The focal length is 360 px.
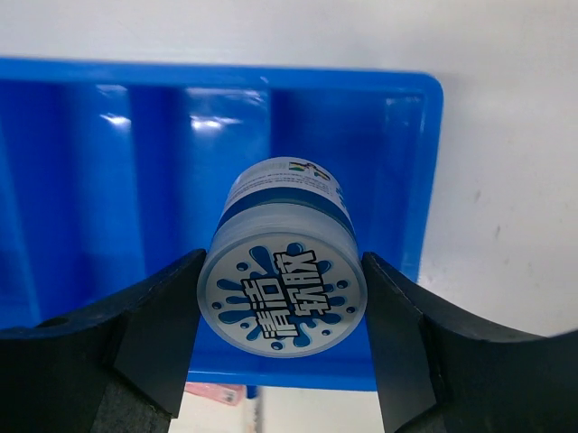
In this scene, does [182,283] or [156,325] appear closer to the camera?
[156,325]

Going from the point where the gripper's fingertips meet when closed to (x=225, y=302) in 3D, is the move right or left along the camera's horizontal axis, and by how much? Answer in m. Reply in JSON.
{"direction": "left", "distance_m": 0.020}

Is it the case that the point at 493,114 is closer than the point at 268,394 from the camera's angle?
Yes

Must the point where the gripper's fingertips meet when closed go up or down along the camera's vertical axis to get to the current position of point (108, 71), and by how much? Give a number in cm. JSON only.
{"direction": "up", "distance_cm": 9.1}

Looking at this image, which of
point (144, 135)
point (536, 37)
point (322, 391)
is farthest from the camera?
point (322, 391)

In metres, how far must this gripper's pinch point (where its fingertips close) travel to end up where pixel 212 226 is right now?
0.15

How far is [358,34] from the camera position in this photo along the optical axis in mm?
247

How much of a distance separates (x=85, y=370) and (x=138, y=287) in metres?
0.04

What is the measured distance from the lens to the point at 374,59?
0.25m

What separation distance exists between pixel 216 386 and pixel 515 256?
0.956 feet

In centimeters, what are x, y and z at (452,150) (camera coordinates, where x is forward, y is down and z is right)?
(26.9, -4.9, 11.8)

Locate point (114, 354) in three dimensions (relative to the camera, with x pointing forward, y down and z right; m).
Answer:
(0.074, 0.030, -0.039)

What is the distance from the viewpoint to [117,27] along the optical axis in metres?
0.25

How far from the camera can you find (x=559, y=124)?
0.860ft

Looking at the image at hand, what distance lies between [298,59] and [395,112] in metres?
0.08

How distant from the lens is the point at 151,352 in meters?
0.09

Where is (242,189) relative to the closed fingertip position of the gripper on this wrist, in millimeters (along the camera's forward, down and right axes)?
(1, -29, -17)

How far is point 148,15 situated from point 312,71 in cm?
14.7

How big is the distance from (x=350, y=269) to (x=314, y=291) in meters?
0.02

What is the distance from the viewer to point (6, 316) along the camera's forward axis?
0.904ft

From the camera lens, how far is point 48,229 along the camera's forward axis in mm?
251

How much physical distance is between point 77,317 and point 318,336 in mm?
87

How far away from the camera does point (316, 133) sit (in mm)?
263

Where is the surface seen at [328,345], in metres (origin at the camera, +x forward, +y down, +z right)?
(0.141, 0.052, 0.012)

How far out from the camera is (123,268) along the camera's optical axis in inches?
11.78

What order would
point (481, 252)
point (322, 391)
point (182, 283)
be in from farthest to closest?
1. point (322, 391)
2. point (481, 252)
3. point (182, 283)

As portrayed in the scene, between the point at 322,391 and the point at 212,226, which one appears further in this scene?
the point at 322,391
